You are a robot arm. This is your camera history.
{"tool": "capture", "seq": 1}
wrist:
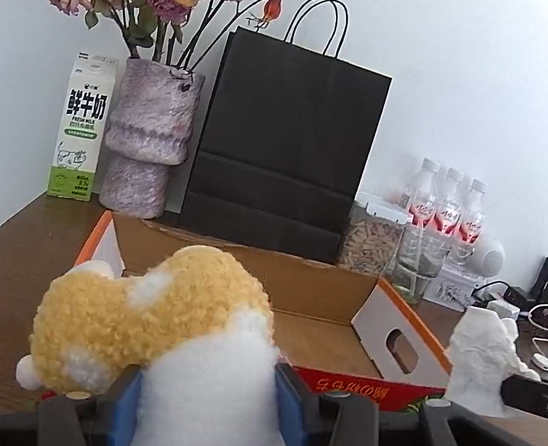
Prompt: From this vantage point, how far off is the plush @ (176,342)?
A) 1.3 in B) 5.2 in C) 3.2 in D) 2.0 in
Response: B

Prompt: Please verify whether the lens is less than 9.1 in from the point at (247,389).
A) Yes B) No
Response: A

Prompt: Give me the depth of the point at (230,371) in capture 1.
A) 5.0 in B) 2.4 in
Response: A

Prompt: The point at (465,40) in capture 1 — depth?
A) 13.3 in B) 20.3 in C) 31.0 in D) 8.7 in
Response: C

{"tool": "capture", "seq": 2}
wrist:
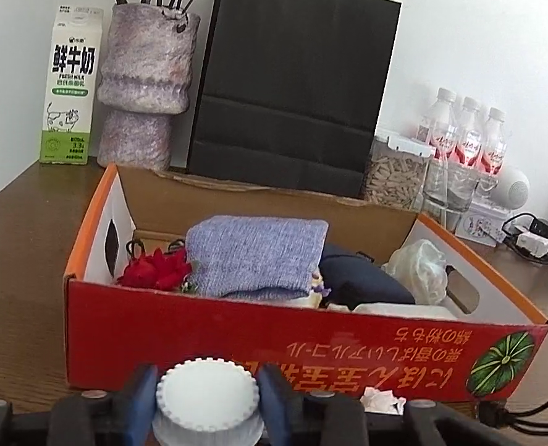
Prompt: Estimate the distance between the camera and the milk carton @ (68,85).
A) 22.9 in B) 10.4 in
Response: A

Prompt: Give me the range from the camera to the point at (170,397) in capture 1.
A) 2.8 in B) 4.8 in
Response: B

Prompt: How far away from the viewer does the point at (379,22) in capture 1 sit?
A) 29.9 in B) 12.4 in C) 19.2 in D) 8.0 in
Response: A

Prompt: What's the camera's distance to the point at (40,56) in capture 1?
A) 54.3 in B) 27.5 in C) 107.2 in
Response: B

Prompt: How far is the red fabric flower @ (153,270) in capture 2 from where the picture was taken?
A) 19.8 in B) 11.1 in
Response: B

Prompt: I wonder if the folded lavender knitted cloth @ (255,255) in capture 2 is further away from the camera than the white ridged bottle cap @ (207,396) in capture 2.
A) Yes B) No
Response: A

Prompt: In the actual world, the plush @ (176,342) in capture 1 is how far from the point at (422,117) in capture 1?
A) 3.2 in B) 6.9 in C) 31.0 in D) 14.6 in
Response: C

